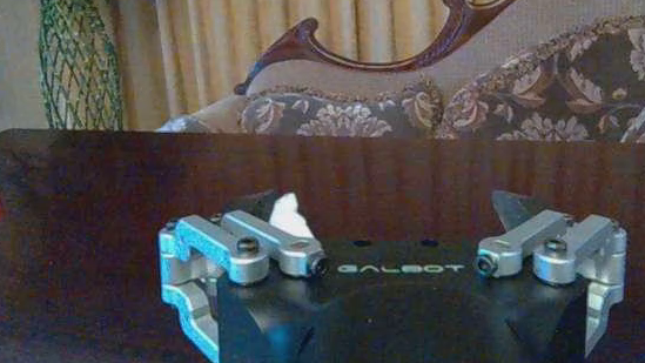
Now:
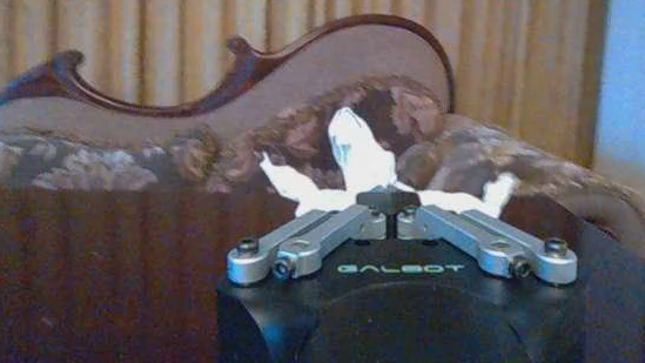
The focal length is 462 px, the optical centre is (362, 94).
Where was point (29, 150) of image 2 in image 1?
[291, 105]
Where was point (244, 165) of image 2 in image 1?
[471, 115]
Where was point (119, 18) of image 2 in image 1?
out of view
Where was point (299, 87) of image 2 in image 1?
[518, 36]
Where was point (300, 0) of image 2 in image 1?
out of view
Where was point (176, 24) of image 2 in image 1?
out of view
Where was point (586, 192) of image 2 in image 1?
out of view
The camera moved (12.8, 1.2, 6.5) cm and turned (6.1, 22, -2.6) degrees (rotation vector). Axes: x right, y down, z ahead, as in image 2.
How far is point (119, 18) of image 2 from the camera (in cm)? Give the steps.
In image 1: out of view, so can't triangulate
Depth: about 205.5 cm
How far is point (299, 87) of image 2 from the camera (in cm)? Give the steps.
In image 1: (518, 36)
Lens distortion: small
Corrected for the turn = (518, 36) rotated by (-6.1, -22, 2.6) degrees = (336, 91)
Parallax in x = 336 - 299 = 37 px
Pixels from centre = 336 - 362 = -26 px
Depth = (focal length * move right - pixels from centre * move ahead) / parallax = (462 * 12.8 - (-26) * 6.5) / 37 = (5913.6 - (-169)) / 37 = 6082.6 / 37 = 164.4 cm
